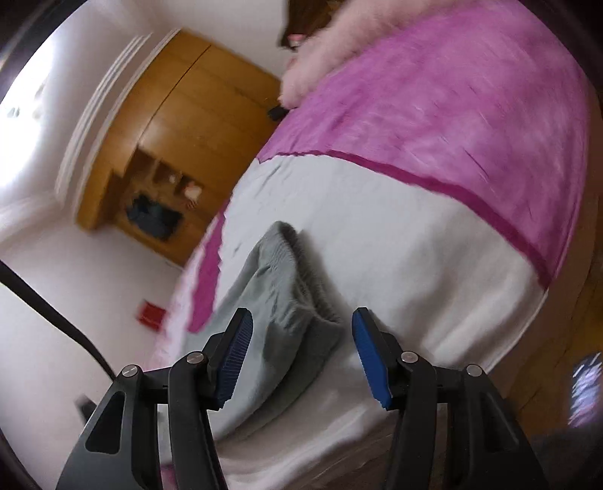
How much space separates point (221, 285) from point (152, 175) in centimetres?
335.4

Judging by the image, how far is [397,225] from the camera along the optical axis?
10.9 centimetres

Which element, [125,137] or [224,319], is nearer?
[224,319]

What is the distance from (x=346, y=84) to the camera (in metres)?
0.39

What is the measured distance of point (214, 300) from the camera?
35.9cm

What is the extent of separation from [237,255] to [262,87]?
281.9cm

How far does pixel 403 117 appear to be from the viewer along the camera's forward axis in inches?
5.94

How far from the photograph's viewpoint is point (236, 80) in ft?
7.08

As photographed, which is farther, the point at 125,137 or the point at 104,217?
the point at 104,217

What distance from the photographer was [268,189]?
431mm

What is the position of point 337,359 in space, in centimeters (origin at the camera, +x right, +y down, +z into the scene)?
(1.9, 5.5, 11.2)

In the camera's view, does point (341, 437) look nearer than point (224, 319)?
Yes

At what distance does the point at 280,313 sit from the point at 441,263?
8.9 centimetres

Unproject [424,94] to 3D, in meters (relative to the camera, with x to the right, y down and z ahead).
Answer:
(0.101, -0.132, 0.139)

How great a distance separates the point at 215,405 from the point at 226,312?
0.634 ft

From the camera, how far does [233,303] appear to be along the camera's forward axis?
0.24m

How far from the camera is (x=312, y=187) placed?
237 mm

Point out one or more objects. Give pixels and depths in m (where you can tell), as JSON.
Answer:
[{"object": "ribbed elastic waistband", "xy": [302, 264], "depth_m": 0.168}, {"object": "pants", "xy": [279, 302]}]
